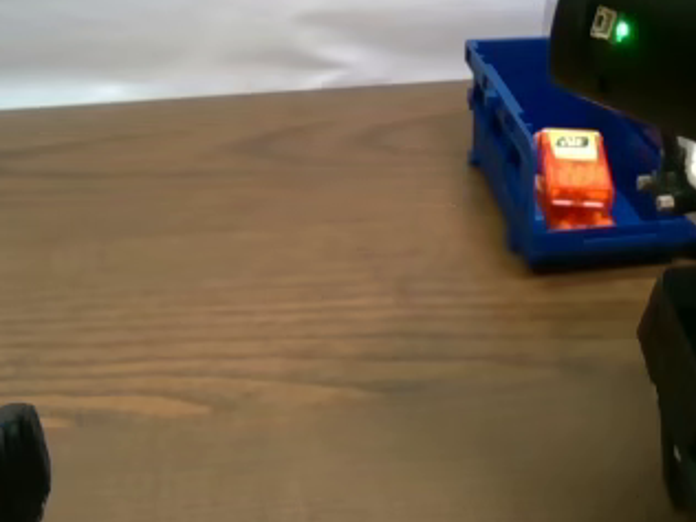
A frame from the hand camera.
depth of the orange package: 40.2 centimetres.
